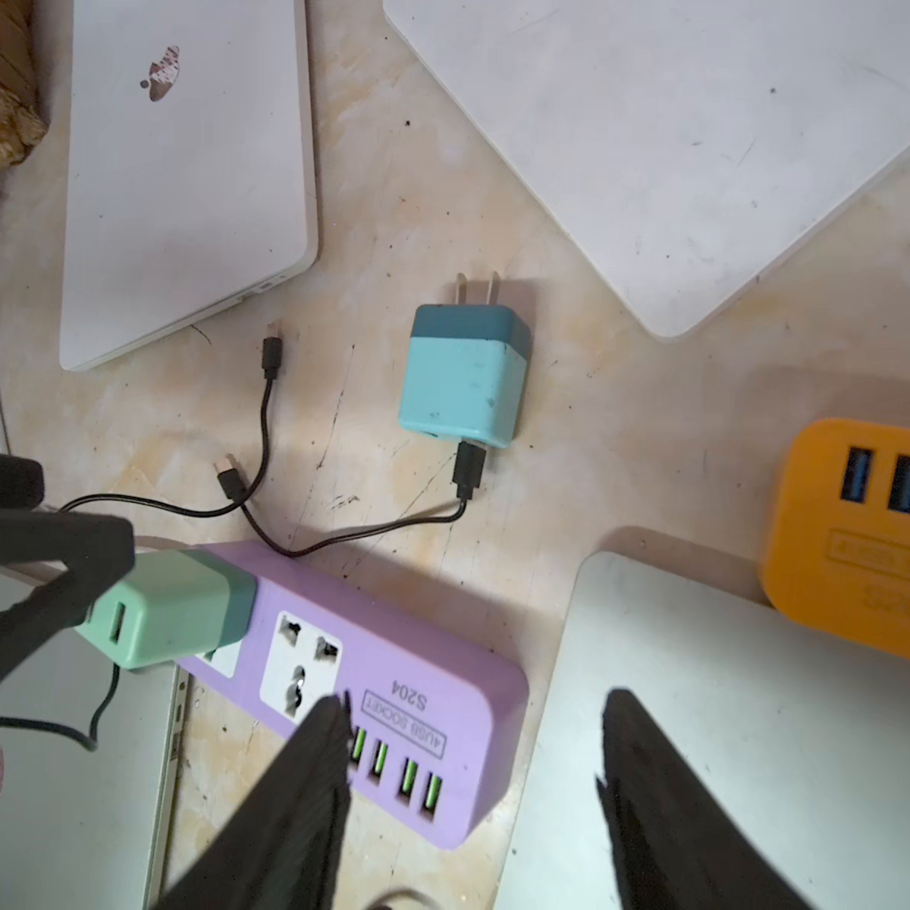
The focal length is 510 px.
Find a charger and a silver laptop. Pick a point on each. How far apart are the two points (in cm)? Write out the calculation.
Charger: pixel (471, 346), depth ~ 18.2 cm
Silver laptop: pixel (20, 820), depth ~ 29.8 cm
Difference across the image ~ 35.4 cm
Depth difference = 29.8 - 18.2 = 11.6 cm
Straight-line distance = sqrt(difference across the image**2 + depth difference**2) = sqrt(35.4**2 + 11.6**2) = 37.3 cm
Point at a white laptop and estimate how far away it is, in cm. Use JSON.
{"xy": [192, 181], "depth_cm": 28.7}
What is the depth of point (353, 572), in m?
0.226
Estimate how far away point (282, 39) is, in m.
0.267
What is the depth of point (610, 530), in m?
0.179
